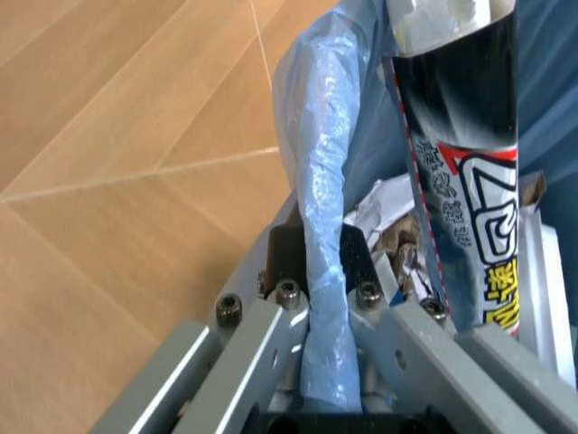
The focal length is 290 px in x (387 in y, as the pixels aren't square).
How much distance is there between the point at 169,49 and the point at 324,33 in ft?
1.625

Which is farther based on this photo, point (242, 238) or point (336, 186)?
point (242, 238)

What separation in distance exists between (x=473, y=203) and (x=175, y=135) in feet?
1.460

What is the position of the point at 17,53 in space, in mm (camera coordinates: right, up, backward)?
(-441, 202, -475)

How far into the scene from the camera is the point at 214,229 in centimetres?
43.0

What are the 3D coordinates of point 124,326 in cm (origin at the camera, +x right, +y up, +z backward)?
(-21.0, -10.5, -37.5)

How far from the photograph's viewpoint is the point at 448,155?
0.111 m

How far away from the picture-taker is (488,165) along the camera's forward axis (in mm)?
107

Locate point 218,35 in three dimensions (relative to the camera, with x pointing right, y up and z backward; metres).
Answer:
(-0.129, 0.258, -0.548)

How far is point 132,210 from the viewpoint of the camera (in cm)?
42.3

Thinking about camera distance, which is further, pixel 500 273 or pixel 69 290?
pixel 69 290

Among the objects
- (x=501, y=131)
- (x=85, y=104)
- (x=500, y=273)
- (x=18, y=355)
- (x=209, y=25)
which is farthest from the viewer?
(x=209, y=25)

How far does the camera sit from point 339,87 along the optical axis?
0.365ft

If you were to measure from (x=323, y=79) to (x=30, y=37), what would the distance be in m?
0.614

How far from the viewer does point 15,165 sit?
420mm

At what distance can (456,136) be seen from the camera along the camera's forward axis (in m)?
0.106

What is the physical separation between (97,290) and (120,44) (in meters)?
0.328

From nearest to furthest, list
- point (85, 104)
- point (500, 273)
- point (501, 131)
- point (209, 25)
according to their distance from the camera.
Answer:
point (501, 131), point (500, 273), point (85, 104), point (209, 25)

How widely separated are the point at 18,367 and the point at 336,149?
44.4 cm

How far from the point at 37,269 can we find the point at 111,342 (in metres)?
0.127

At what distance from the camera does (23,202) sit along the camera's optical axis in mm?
406

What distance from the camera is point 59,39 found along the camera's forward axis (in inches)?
19.49
